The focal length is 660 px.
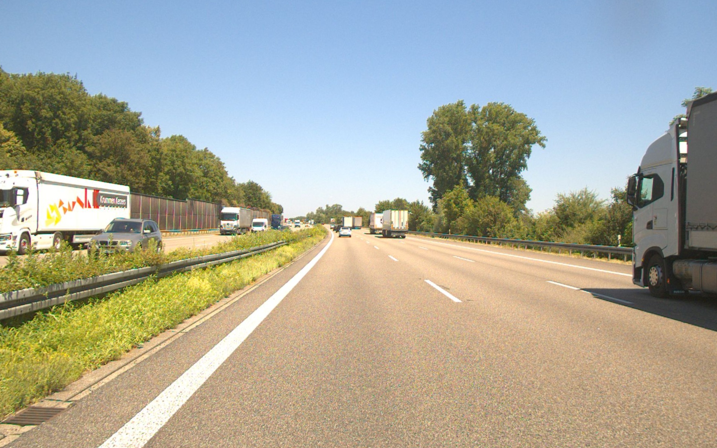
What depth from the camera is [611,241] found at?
39.1 metres

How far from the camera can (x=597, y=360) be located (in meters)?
7.67

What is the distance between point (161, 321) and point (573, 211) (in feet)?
148

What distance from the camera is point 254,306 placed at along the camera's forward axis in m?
12.8

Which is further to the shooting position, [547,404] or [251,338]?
[251,338]

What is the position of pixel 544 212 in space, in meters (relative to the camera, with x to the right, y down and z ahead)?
(16.25, -1.00, 57.15)

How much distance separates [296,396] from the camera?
6.09m

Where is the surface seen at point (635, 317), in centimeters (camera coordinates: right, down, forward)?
(490, 157, 1154)

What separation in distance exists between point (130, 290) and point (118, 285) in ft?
2.24

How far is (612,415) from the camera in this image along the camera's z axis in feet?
17.8

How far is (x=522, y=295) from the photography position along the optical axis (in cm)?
1516

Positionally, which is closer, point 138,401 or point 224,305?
point 138,401

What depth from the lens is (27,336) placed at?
754 centimetres

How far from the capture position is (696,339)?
357 inches

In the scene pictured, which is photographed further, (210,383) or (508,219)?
(508,219)

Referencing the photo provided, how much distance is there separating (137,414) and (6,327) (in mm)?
3283

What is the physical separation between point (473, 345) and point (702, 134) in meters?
8.28

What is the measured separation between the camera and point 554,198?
51082mm

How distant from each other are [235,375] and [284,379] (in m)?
0.56

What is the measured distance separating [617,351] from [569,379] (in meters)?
1.95

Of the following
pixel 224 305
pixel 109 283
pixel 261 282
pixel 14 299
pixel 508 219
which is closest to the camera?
pixel 14 299

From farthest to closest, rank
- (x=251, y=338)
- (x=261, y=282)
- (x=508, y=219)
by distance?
1. (x=508, y=219)
2. (x=261, y=282)
3. (x=251, y=338)

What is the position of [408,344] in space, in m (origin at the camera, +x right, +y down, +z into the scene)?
(0.66, 1.52, 8.72)
